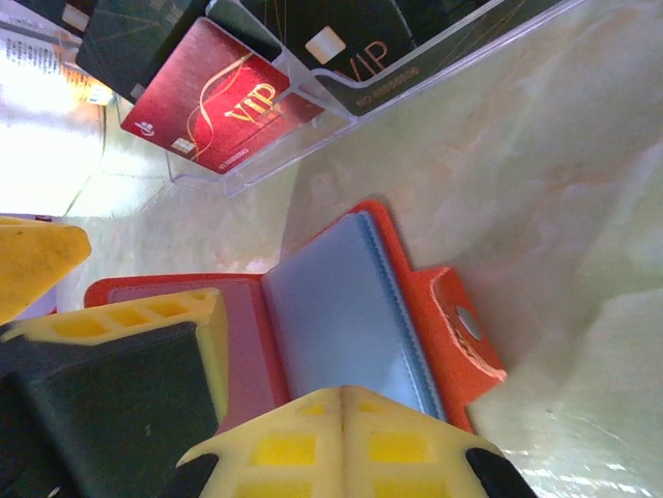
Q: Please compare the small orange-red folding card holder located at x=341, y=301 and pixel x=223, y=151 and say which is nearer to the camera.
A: the small orange-red folding card holder located at x=341, y=301
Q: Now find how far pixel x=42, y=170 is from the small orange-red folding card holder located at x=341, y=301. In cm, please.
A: about 40.1 cm
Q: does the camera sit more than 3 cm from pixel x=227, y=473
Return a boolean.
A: true
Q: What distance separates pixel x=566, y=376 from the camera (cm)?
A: about 9.9 cm
